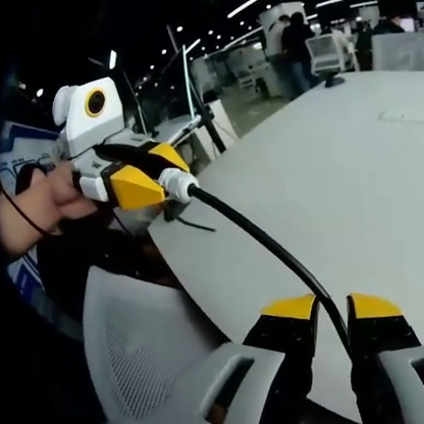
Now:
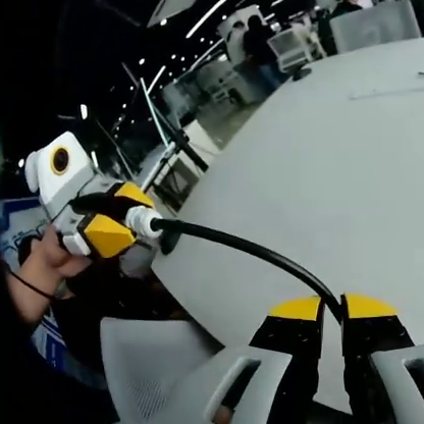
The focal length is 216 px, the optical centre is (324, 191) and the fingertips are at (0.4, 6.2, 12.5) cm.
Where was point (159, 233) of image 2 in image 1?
[191, 199]
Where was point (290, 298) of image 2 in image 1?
[285, 296]
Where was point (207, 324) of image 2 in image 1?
[199, 301]
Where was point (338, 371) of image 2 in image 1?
[339, 370]
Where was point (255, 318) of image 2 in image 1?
[247, 307]
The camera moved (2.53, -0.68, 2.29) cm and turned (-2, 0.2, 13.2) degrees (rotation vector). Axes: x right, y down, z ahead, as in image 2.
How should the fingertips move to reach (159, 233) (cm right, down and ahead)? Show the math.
Match in image 1: (191, 199)
Lens distortion: too large to triangulate
Estimated depth ≈ 12.2 cm
Right of the camera ≈ -12.1 cm
Down from the camera ≈ 3.1 cm
Offset = (right, down, depth) − fingertips = (-12.1, 3.1, 12.2) − (0.4, 6.2, 12.5) = (-12.5, -3.1, -0.3) cm
Would closing now pinch that exact spot? no
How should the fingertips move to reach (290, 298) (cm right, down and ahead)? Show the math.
Match in image 1: (285, 296)
Lens distortion: too large to triangulate
Estimated depth ≈ 23.8 cm
Right of the camera ≈ -4.1 cm
Down from the camera ≈ 13.0 cm
Offset = (right, down, depth) − fingertips = (-4.1, 13.0, 23.8) − (0.4, 6.2, 12.5) = (-4.5, 6.8, 11.3) cm
Would closing now pinch that exact spot? no
